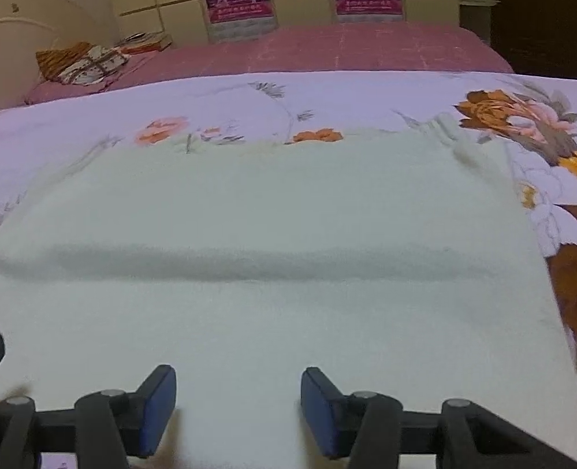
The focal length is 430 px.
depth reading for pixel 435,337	19.3 centimetres.
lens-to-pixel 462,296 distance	20.7 centimetres.
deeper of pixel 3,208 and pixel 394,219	Pixel 3,208.
